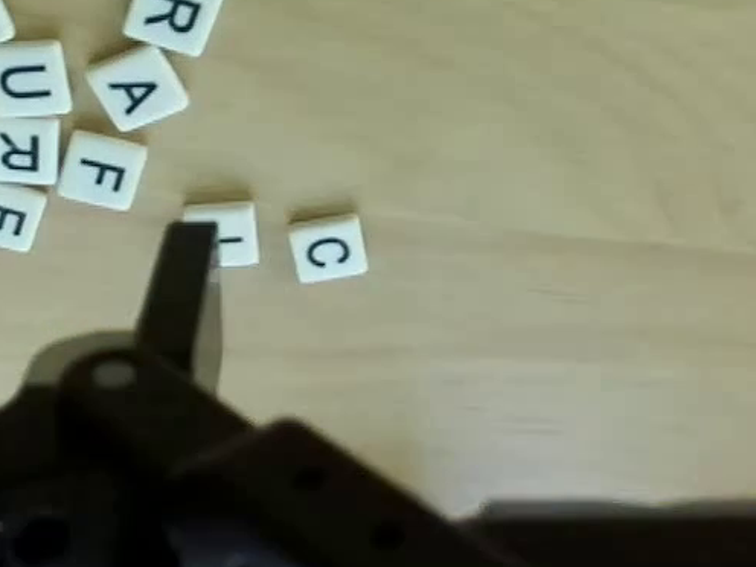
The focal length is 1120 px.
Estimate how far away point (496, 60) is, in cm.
27.2
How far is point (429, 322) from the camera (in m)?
0.318
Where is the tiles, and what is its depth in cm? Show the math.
Pixel: (101, 169)
Edge pixels: (64, 160), (139, 182)
Apparent size = √((139 − 64)² + (182 − 160)²) = 78 px
Real size ≈ 1.9 cm
Distance from the camera = focal length × real size / apparent size = 1120 × 1.9 / 78 = 27.3 cm
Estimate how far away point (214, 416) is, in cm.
10.7
